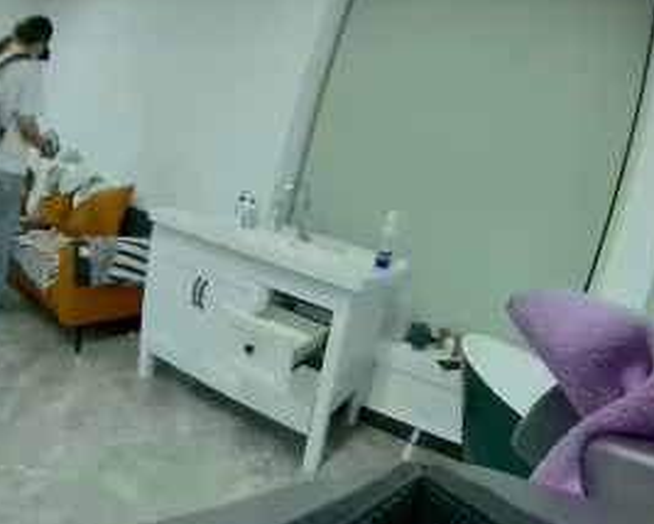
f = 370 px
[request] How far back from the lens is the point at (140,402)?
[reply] Approximately 1.51 meters
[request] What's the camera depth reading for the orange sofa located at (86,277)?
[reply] Approximately 1.68 meters
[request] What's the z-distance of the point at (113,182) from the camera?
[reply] Approximately 2.47 meters
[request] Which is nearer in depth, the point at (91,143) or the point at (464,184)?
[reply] The point at (464,184)
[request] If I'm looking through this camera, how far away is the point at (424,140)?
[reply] Approximately 1.68 meters
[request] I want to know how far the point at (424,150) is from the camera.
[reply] Approximately 1.68 meters
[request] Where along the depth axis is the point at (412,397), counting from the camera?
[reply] Approximately 1.58 meters
